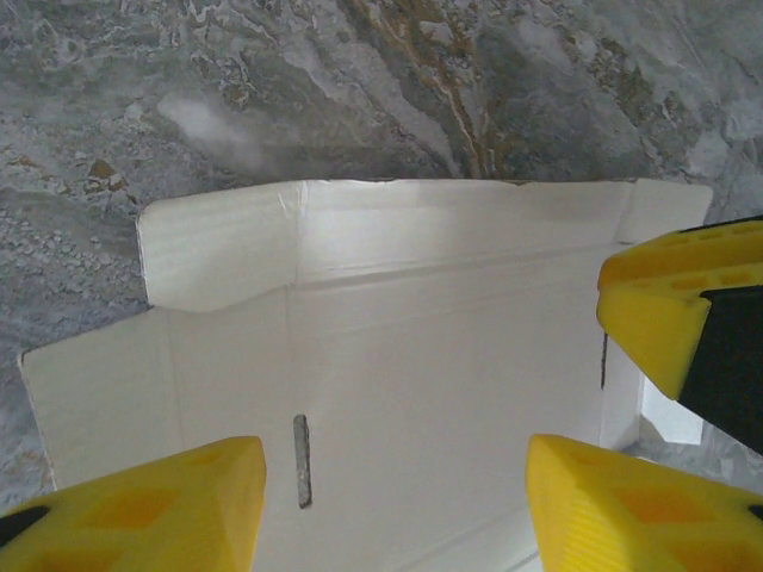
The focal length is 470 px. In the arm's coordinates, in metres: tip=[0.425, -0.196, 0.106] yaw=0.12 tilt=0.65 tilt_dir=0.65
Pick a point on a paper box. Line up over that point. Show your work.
Paper box: pixel (414, 316)
Going straight down, the gripper lands at: (259, 359)
Gap right in the image ≈ 0.066 m
Gap up in the image ≈ 0.008 m
Image right, in the arm's axes = (cos(yaw), sin(yaw)) = (cos(0.12), sin(0.12)) = (0.993, 0.120)
Image up, in the arm's axes = (-sin(yaw), cos(yaw)) = (-0.120, 0.993)
Move = gap right × image right + gap up × image up = 0.066 × (0.993, 0.120) + 0.008 × (-0.120, 0.993) = (0.065, 0.016) m
New position = tip + move = (0.425, -0.196) + (0.065, 0.016) = (0.490, -0.180) m
Length of the move = √(0.065² + 0.016²) = 0.067 m
Lined up already (within 0.02 m)? 0.067 ≥ 0.02, so no
